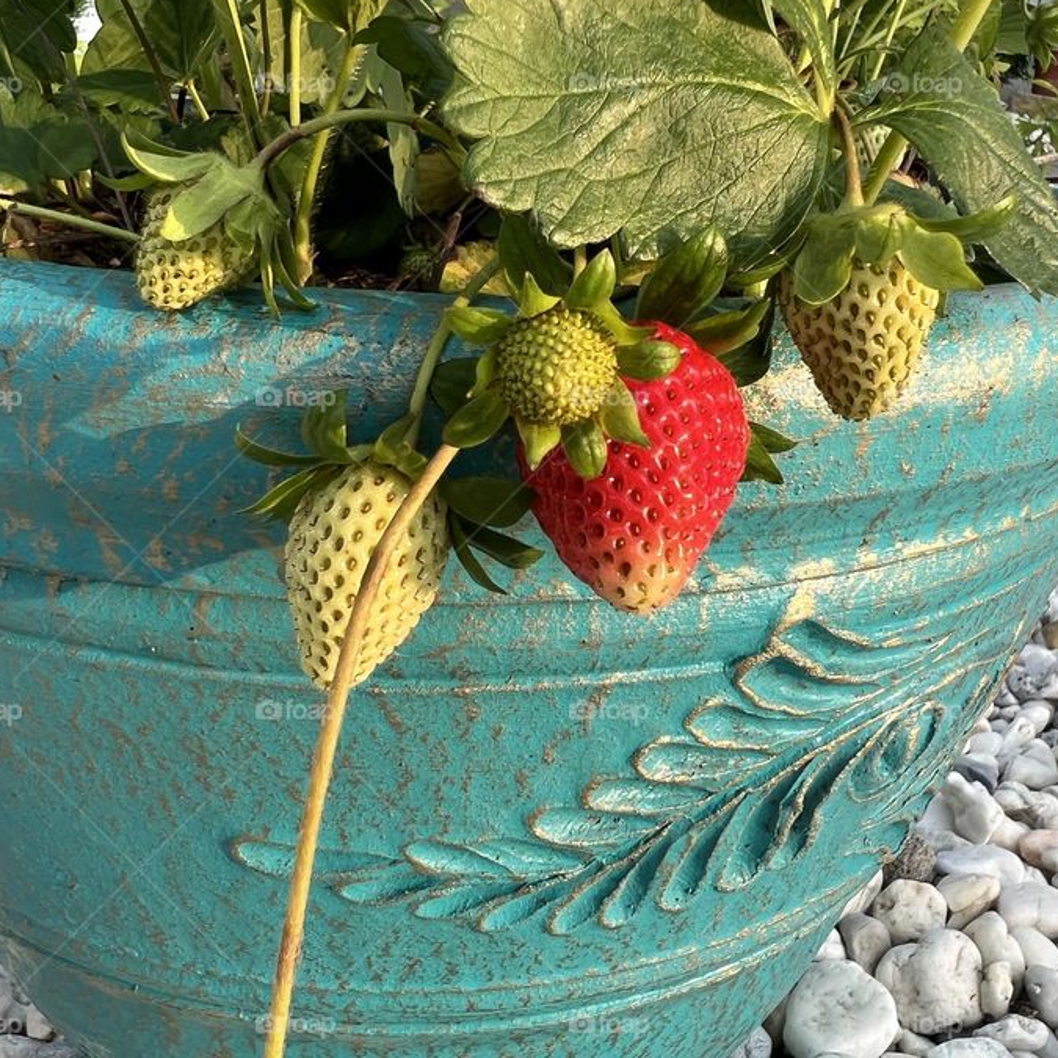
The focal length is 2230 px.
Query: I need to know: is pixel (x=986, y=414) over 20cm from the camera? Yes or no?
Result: Yes.
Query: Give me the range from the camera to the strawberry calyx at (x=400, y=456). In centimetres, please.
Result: 32.5cm.
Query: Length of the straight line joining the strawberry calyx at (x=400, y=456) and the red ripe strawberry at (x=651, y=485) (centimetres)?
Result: 3.7cm.
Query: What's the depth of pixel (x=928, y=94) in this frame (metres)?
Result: 0.348m.
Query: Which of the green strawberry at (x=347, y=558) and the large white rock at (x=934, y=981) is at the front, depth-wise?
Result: The green strawberry.
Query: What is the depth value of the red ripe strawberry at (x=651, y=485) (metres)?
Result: 0.318m.
